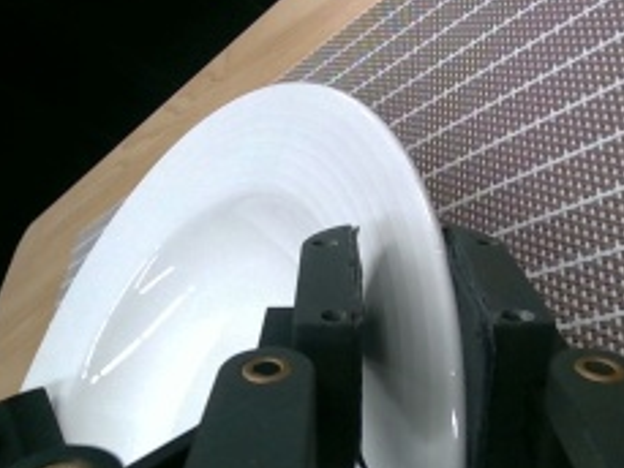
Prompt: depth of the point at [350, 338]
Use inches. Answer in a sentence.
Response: In this image, the depth of the point at [350, 338] is roughly 2.9 inches.

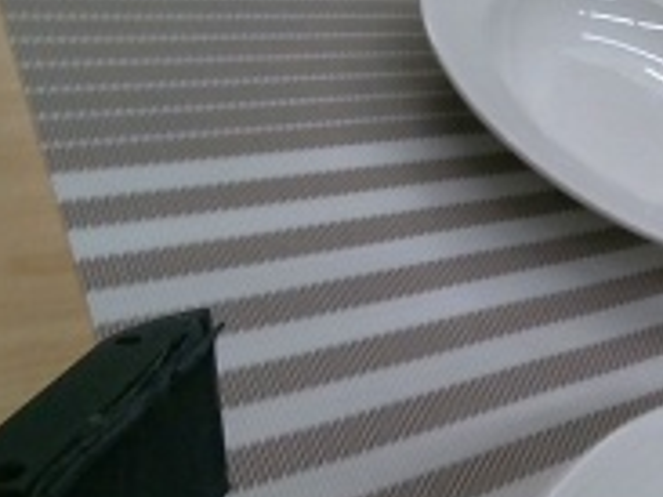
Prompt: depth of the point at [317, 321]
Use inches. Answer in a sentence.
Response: In this image, the depth of the point at [317, 321] is roughly 9.3 inches.

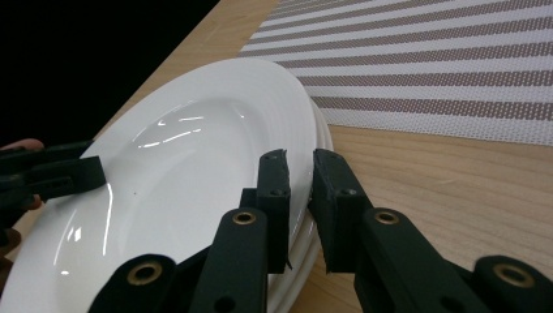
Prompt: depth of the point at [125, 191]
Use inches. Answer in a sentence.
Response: In this image, the depth of the point at [125, 191] is roughly 8.4 inches.

